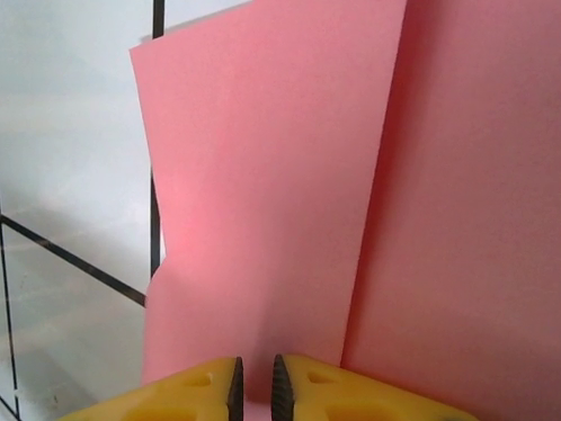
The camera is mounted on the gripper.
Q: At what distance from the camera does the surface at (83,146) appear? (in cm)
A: It's 12.5 cm away.
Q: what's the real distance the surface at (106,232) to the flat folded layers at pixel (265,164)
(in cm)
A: My estimate is 6.5 cm.
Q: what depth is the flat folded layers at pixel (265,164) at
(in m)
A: Close to 0.083 m.
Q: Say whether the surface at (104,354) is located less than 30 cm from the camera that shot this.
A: Yes.
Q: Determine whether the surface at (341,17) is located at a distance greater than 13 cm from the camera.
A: No.
